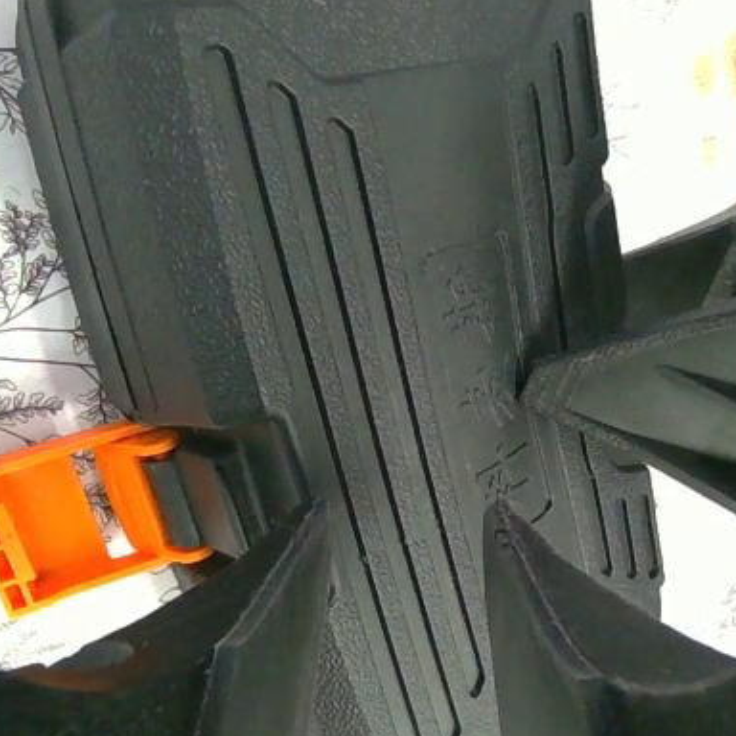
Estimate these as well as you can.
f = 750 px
how far till the fingertips are even with the orange latch Roughly 1.1 cm
Please say if the orange latch is on the left or right of the tool. Left
